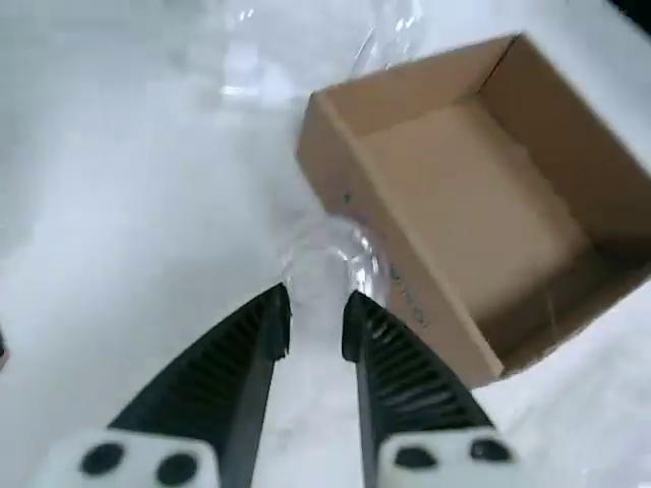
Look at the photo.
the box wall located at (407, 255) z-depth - 0.20 meters
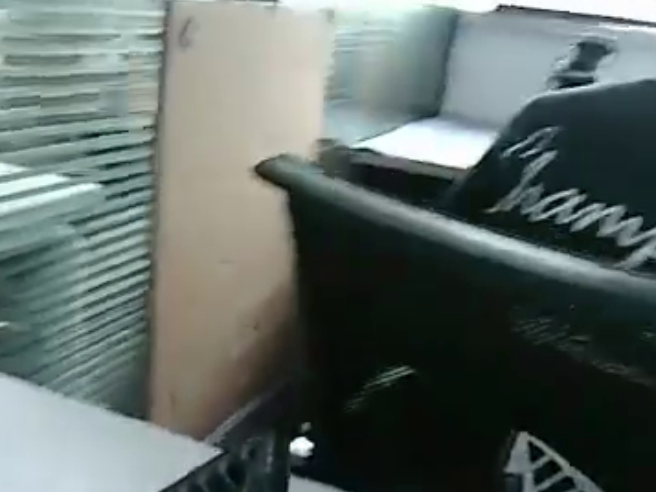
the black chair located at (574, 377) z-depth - 0.50 meters
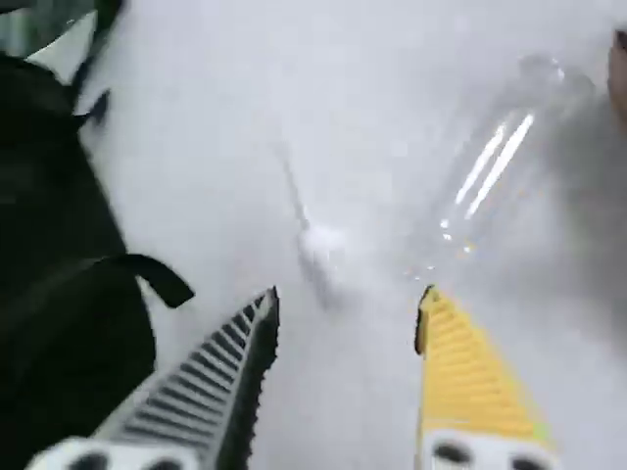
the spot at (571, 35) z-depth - 0.22 meters
